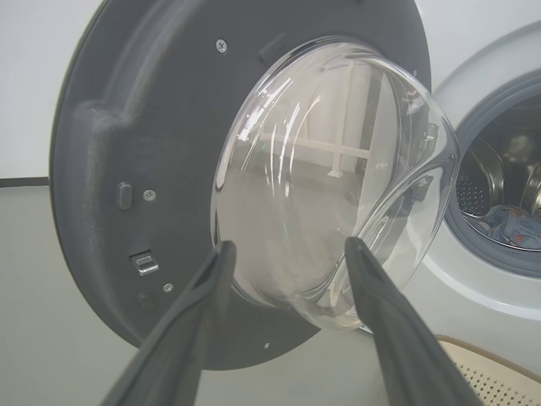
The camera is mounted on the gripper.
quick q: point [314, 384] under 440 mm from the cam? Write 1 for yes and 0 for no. 0
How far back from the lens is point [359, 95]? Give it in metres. Its depth is about 0.199 m.
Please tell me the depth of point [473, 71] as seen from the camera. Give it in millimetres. 363 mm.
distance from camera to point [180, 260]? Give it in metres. 0.185 m or so.
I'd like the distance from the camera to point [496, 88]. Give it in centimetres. The depth is 35.6 cm.
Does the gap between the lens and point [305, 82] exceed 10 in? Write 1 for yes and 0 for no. 0
